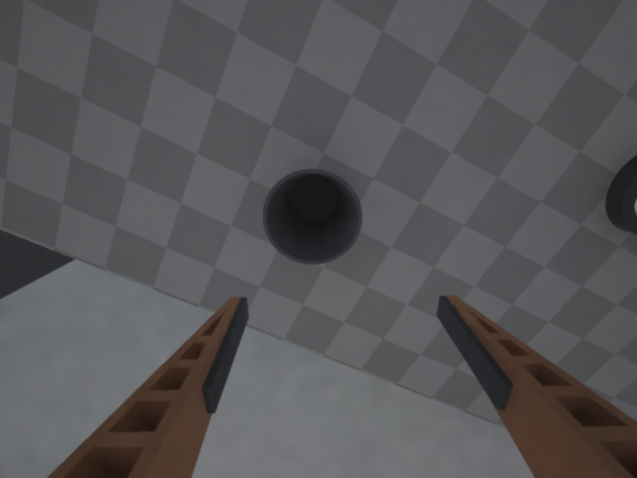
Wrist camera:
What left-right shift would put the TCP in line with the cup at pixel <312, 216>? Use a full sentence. I need to move sideways to line up with the cup at pixel <312, 216>, and the move is 1.4 centimetres to the left.
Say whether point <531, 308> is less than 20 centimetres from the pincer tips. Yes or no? no
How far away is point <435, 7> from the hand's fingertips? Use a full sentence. Point <435, 7> sits 26.0 centimetres from the gripper's fingertips.
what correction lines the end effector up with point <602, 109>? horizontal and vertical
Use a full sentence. To center point <602, 109> on the tool axis, the gripper moves 24.8 centimetres to the right and 7.9 centimetres up.
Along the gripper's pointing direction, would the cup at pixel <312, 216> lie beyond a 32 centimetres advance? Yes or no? no
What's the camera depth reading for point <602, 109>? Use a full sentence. The camera's distance to point <602, 109> comes out to 25.8 centimetres.
